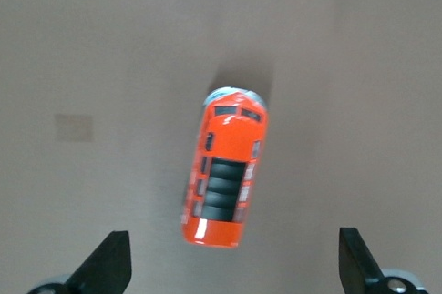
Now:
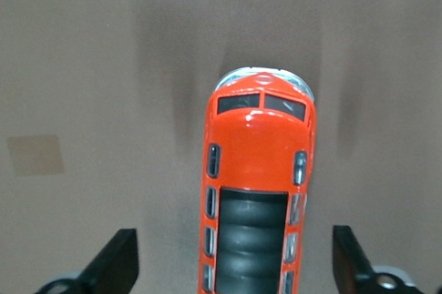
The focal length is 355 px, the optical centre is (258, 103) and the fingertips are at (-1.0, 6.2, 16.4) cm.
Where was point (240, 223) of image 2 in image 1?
[219, 177]
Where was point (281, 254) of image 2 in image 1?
[238, 196]
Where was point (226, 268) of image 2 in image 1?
[208, 202]
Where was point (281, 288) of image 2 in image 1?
[236, 216]
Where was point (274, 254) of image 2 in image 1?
[234, 195]
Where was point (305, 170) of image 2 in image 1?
[258, 151]
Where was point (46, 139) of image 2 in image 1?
[83, 118]
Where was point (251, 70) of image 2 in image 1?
[231, 90]
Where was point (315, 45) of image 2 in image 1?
[270, 77]
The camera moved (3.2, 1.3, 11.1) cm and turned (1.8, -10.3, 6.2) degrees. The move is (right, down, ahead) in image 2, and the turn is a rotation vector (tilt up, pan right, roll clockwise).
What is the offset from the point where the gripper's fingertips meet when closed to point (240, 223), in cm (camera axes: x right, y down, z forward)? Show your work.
Match in image 1: (219, 177)
Lens distortion: small
With the camera's turn undone = (219, 177) rotated by (-1.8, 10.3, -6.2) degrees = (292, 189)
Shift in x = 292 - 240 = 52 px
Pixels from centre = 292 - 258 = 34 px
Depth = (focal length × move right - pixels from centre × move ahead) / shift = (355 × 3.2 - 34 × 11.1) / 52 = (1136 - 377.4) / 52 = 758.6 / 52 = 14.6 cm
Right of the camera = (x - centre x) × depth / focal length = (240 - 258) × 14.6 / 355 = -0.7 cm
Down from the camera = (y - centre y) × depth / focal length = (223 - 103) × 14.6 / 355 = 4.9 cm
Offset = (right, down, depth) - fingertips = (-0.7, 4.9, 14.6) - (-1.0, 6.2, 16.4) = (0.3, -1.3, -1.8) cm
Would the fingertips close on that exact spot? maybe
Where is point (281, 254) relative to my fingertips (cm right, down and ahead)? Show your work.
Match in image 1: (238, 196)
Lens distortion: small
With the camera's turn undone = (238, 196) rotated by (-1.8, 10.3, -6.2) degrees = (313, 207)
Shift in y = 207 - 254 = -47 px
Pixels from centre = 207 - 103 = 104 px
Depth = (focal length × move down - pixels from centre × move ahead) / shift = (355 × 1.3 - 104 × 11.1) / (-47) = (461.5 - 1154.4) / (-47) = -692.9 / (-47) = 14.7 cm
Right of the camera = (x - centre x) × depth / focal length = (281 - 258) × 14.7 / 355 = 1.0 cm
Down from the camera = (y - centre y) × depth / focal length = (254 - 103) × 14.7 / 355 = 6.3 cm
Offset = (right, down, depth) - fingertips = (1.0, 6.3, 14.7) - (-1.0, 6.2, 16.4) = (2.0, 0.1, -1.7) cm
Would the fingertips close on that exact spot? yes
